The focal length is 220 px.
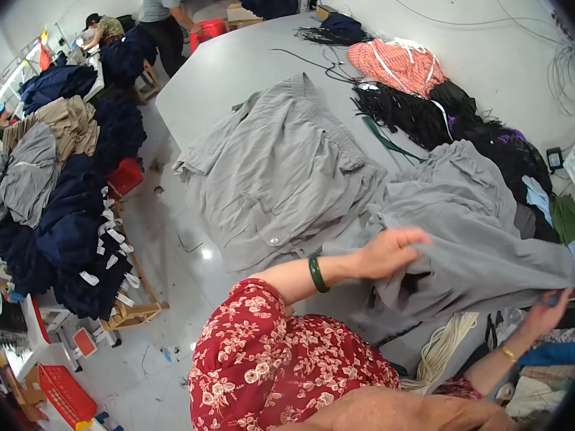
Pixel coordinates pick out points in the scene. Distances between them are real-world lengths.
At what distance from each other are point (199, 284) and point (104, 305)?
0.648 m

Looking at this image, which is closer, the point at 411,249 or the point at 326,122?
the point at 411,249

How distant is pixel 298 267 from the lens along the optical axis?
0.357 metres

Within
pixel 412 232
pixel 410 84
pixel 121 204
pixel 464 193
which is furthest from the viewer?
pixel 121 204

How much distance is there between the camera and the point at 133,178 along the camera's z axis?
1361 millimetres

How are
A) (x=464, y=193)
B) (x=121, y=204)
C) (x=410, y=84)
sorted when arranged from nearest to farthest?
(x=464, y=193)
(x=410, y=84)
(x=121, y=204)

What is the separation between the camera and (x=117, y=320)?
74.4cm

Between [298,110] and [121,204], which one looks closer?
[298,110]

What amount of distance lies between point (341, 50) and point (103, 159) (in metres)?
1.404

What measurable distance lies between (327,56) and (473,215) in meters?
0.891

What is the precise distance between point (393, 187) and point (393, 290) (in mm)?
281

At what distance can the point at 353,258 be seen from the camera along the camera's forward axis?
29.8cm

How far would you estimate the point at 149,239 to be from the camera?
50.05 inches

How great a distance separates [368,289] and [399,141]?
49.9 centimetres

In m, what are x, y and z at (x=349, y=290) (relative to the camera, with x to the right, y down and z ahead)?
(0.157, 0.190, 0.518)

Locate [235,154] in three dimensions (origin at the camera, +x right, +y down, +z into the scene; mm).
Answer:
(-132, -156, 537)

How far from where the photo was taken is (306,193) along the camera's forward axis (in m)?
0.517

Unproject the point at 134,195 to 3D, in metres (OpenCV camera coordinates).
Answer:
(-1.130, -0.139, 1.342)

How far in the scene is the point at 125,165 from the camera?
1.370m

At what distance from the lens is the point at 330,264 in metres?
0.321

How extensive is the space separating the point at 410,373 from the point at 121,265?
1204mm

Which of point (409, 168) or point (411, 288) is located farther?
point (409, 168)

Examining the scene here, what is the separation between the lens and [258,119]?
574 mm
